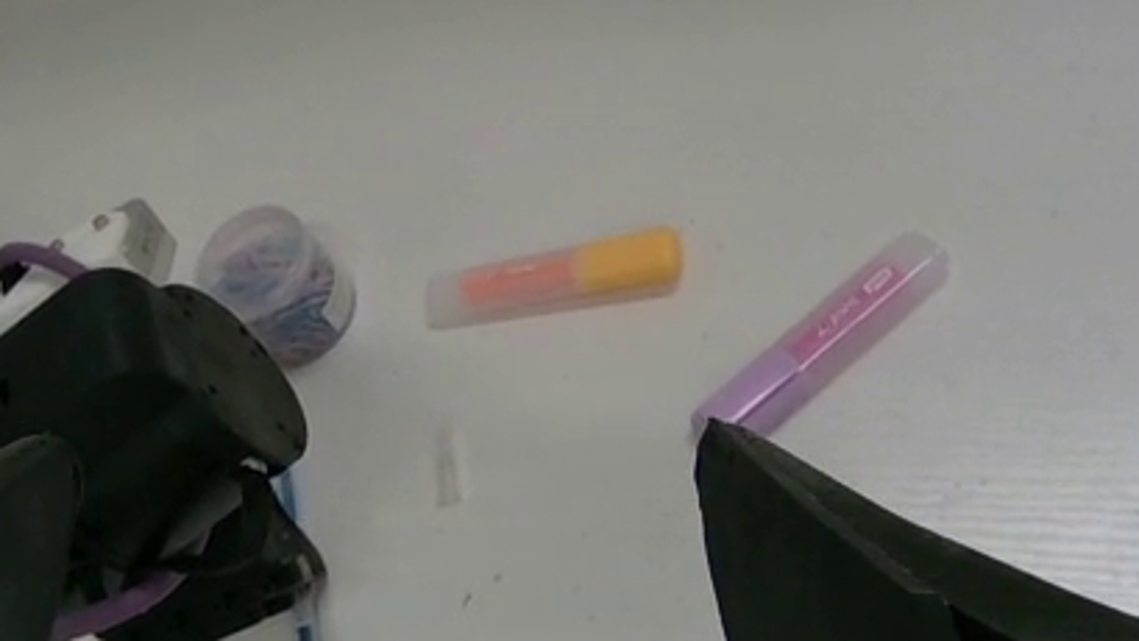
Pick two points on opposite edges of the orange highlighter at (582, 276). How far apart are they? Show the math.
Physical size ≈ 12.0 cm
Edges: (428, 310), (681, 255)
Apparent size = √((681 - 428)² + (310 - 255)²) = 259 px
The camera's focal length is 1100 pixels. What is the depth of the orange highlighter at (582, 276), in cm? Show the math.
Depth = focal length · physical size / apparent size = 1100 · 12.0 / 259 = 51.0 cm
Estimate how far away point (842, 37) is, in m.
0.505
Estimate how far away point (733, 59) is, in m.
0.524
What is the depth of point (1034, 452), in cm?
37.9
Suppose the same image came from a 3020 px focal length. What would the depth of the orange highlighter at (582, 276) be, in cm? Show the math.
Depth = focal length · physical size / apparent size = 3020 · 12.0 / 259 = 139.9 cm
